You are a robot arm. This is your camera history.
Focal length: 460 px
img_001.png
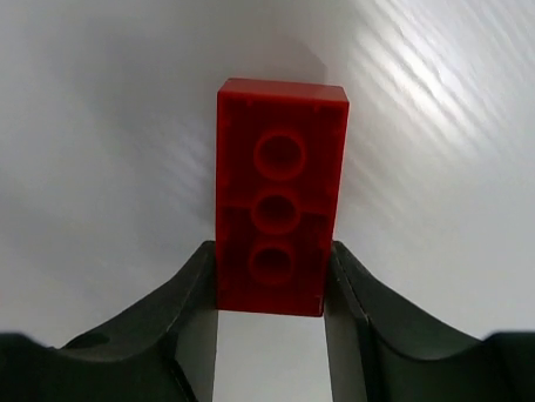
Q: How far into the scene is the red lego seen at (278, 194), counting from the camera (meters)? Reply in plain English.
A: As far as I can tell, the red lego seen at (278, 194) is 0.122m from the camera.
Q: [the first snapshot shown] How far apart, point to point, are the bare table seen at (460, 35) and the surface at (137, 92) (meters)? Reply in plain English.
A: Measured point to point, the bare table seen at (460, 35) and the surface at (137, 92) are 0.095m apart.
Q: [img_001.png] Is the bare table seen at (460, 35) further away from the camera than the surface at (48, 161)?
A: No.
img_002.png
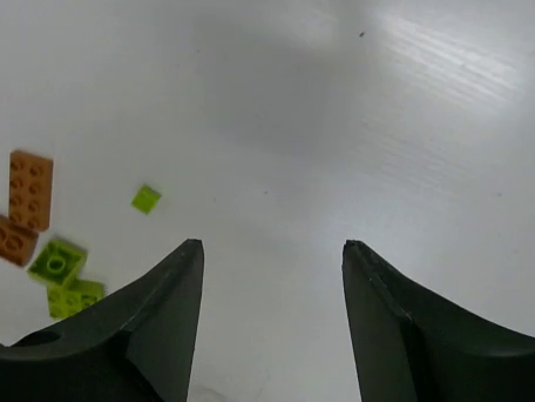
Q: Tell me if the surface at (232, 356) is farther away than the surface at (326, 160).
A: Yes.
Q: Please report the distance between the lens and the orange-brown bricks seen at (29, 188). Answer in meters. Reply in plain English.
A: Seen from the camera, the orange-brown bricks seen at (29, 188) lie at a depth of 0.372m.
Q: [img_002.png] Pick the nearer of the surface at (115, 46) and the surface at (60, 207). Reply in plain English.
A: In the comparison between the surface at (115, 46) and the surface at (60, 207), the closer to the camera is the surface at (115, 46).
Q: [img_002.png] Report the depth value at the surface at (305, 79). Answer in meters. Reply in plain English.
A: The camera is separated from the surface at (305, 79) by 0.315m.
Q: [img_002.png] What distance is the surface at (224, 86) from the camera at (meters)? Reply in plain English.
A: Seen from the camera, the surface at (224, 86) lies at a depth of 0.326m.
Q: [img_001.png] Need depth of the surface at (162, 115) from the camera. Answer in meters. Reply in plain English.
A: The surface at (162, 115) is at a depth of 0.140m.
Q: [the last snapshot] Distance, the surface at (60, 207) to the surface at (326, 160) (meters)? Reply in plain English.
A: The Euclidean distance from the surface at (60, 207) to the surface at (326, 160) measures 0.224m.
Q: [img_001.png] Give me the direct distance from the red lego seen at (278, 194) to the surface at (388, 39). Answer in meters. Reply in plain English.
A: The real-world distance between the red lego seen at (278, 194) and the surface at (388, 39) is approximately 0.054m.
